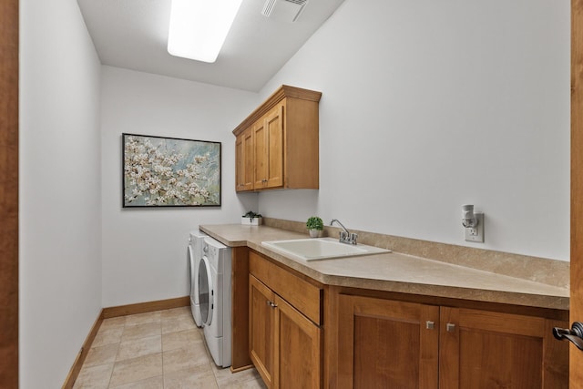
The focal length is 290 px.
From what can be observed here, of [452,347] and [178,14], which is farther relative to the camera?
[178,14]

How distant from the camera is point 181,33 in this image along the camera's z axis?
2250mm

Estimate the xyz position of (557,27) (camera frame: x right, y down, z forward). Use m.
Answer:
(0.94, -0.59, 1.03)

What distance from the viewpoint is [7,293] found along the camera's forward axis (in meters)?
1.02

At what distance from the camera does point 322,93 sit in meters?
2.40

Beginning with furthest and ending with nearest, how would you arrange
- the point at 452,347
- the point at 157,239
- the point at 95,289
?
the point at 157,239
the point at 95,289
the point at 452,347

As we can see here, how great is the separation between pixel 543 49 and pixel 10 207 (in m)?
2.02

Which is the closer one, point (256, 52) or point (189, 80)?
point (256, 52)

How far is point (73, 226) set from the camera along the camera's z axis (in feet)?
6.43

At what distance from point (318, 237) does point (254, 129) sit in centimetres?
134

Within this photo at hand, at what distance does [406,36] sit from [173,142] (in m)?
2.61

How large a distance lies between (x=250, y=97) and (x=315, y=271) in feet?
10.1

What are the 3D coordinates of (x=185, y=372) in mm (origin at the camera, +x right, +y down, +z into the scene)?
(-758, 1269, 2061)

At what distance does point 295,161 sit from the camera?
237cm

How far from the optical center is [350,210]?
2.07 m

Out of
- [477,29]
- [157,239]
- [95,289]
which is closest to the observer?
[477,29]

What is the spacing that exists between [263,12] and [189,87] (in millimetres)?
1699

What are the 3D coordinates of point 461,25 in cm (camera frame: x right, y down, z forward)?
(79, -79, 135)

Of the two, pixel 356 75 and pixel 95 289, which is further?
pixel 95 289

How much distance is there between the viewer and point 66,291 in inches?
69.2

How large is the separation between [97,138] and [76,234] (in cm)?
122

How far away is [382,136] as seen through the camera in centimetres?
179

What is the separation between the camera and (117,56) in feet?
9.41
